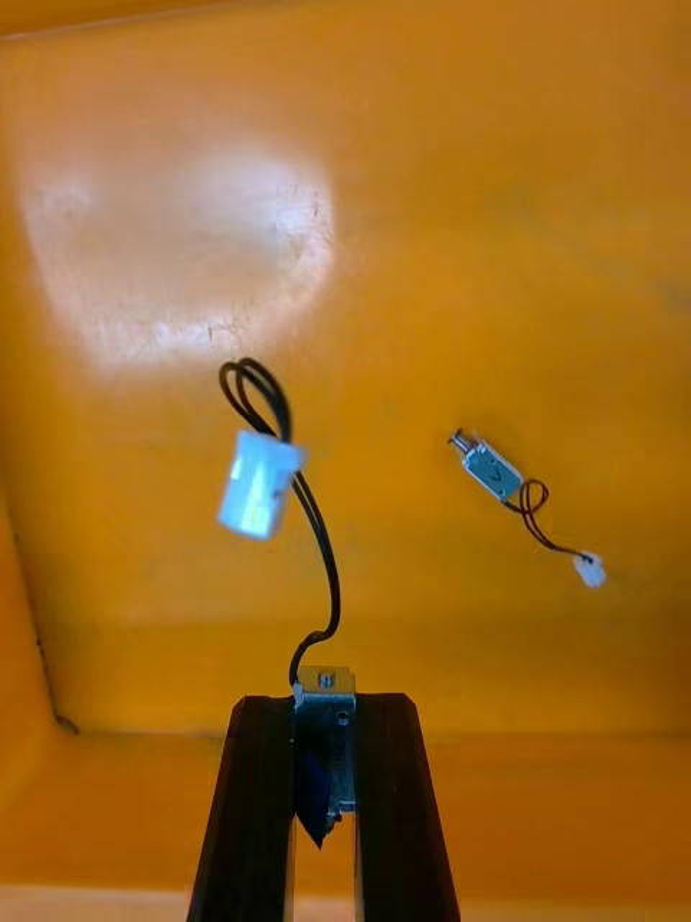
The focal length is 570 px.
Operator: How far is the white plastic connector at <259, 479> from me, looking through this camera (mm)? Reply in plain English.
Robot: The camera sees the white plastic connector at <259, 479> at a depth of 213 mm.
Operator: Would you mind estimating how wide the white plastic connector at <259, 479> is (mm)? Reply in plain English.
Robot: Edge to edge, the white plastic connector at <259, 479> spans 22 mm.
